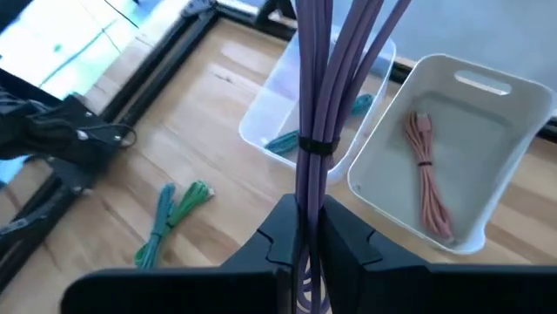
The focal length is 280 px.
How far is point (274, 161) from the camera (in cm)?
42.4
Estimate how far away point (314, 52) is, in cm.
8.3
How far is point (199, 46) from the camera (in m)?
0.557
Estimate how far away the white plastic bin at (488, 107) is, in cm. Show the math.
Actual span ~ 20.0 cm
Opposite edges: (405, 228), (488, 69)
Span in pixels = sqrt((488 - 405)**2 + (228 - 69)**2) = 179 px
Distance from the camera = focal length * actual span / span in pixels = 280 * 20.0 / 179 = 31.3 cm
